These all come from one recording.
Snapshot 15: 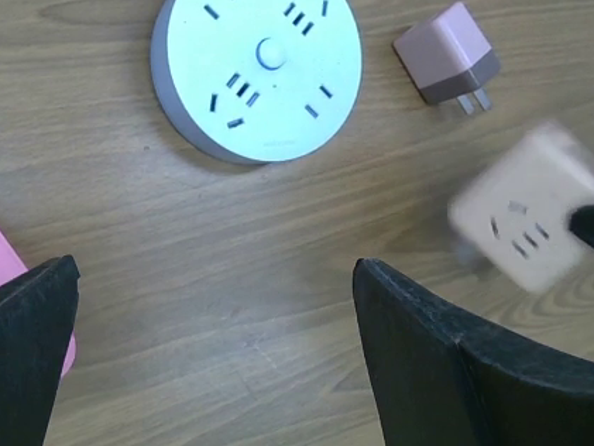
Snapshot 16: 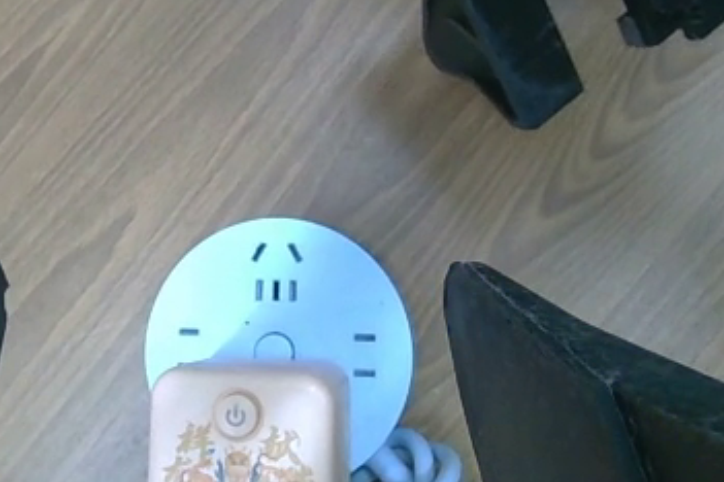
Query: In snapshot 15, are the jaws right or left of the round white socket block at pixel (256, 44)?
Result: left
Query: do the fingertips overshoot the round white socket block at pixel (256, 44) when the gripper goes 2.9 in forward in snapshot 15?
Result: no
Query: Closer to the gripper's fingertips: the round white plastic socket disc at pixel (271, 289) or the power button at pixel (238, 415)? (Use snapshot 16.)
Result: power button
